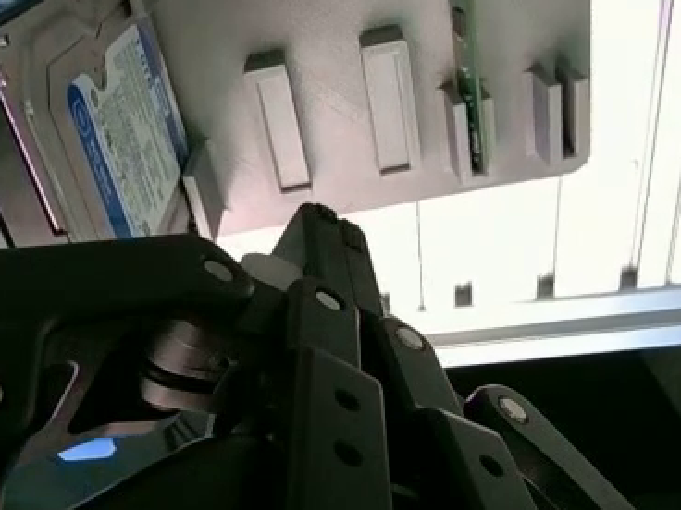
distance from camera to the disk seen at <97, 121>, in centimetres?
About 20.3 centimetres

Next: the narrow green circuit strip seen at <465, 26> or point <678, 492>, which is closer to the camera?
The narrow green circuit strip seen at <465, 26>

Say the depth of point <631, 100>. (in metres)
About 0.322 metres

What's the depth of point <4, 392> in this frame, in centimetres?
About 7.3 centimetres

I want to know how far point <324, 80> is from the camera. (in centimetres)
About 30.2 centimetres

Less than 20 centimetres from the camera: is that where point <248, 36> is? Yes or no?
No

